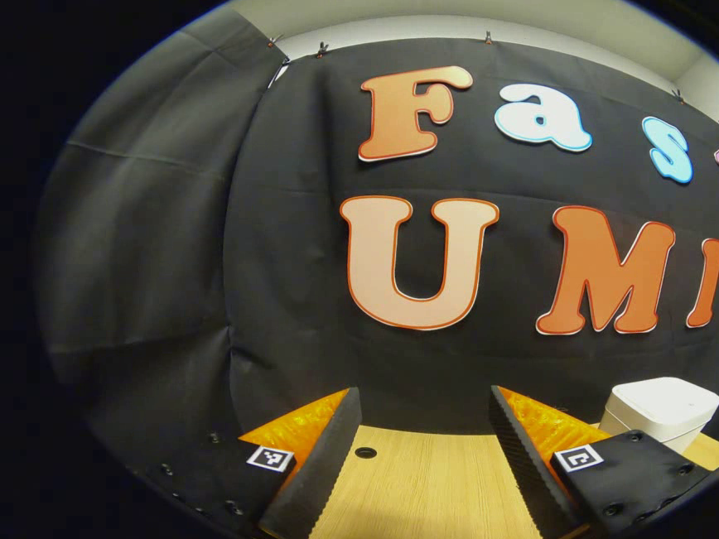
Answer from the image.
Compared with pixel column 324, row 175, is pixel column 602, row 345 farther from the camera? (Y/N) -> N
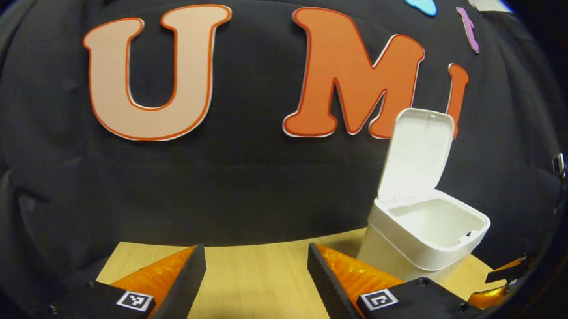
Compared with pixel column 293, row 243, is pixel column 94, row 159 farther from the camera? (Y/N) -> N
